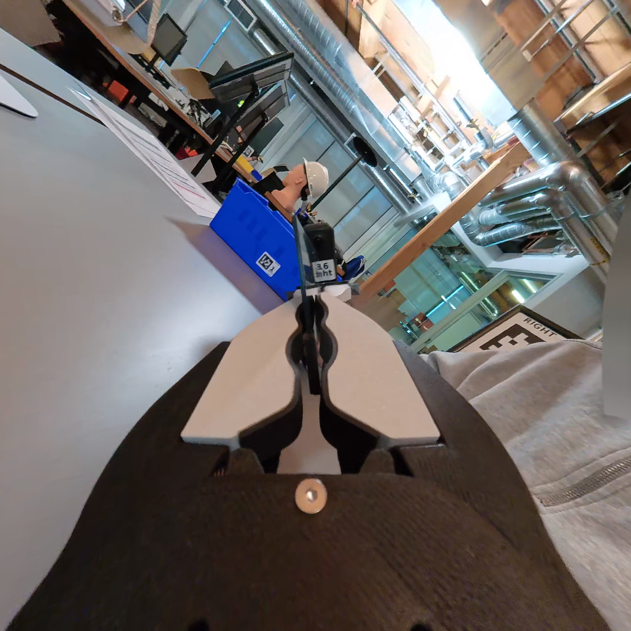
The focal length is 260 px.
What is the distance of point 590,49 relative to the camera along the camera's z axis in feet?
7.06

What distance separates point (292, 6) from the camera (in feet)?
12.81

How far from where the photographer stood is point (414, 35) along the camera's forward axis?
11.126 ft

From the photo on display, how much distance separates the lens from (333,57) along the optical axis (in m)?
4.07

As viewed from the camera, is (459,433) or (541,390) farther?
(541,390)

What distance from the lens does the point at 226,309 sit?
31.7 centimetres

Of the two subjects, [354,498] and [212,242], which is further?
[212,242]

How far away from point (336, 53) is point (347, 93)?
688mm

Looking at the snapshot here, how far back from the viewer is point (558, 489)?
23.2 cm

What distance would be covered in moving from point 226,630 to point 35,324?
17.6 cm

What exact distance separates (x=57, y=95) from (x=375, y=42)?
17.148ft

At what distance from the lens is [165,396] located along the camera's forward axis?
75 mm

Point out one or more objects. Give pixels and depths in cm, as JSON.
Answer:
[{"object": "grey worktop", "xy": [85, 290], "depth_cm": 18.1}]

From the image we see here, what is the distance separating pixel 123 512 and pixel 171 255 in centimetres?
30.6

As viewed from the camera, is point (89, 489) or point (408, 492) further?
point (89, 489)

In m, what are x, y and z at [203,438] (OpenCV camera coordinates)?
(-0.027, 0.030, 0.064)

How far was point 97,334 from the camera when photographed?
0.16 m

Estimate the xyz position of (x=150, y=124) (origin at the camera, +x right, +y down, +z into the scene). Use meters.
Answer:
(-2.891, -3.339, 4.626)
